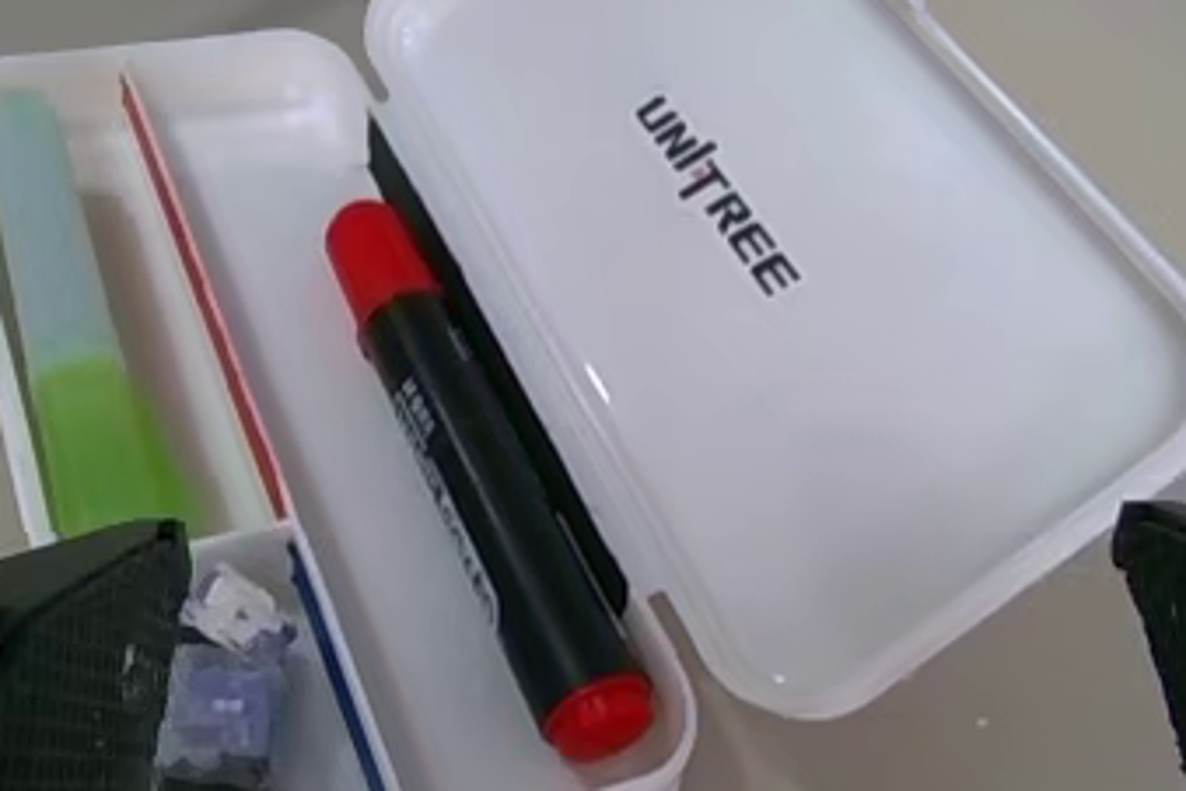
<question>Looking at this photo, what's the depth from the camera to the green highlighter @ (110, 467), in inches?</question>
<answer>8.4 inches</answer>
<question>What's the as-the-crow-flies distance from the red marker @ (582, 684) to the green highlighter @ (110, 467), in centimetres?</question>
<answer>8.1 centimetres</answer>
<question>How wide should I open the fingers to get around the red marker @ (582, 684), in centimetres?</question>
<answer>1.7 centimetres</answer>
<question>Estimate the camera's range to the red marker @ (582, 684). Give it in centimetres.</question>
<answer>20.2 centimetres</answer>
